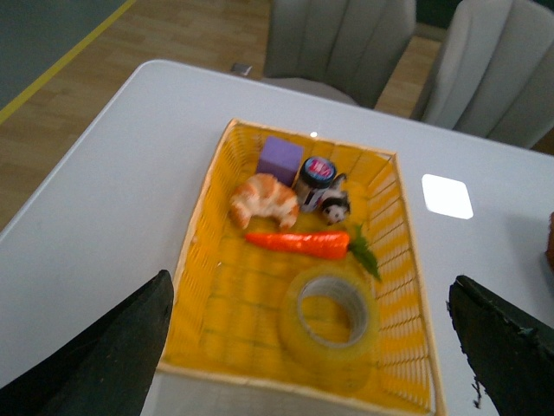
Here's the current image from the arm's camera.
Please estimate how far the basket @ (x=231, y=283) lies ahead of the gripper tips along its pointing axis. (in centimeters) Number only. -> 25.0
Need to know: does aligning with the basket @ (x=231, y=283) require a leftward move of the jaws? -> Yep.
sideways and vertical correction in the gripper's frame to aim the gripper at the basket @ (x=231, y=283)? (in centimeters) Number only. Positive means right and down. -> -6.4, 22.2
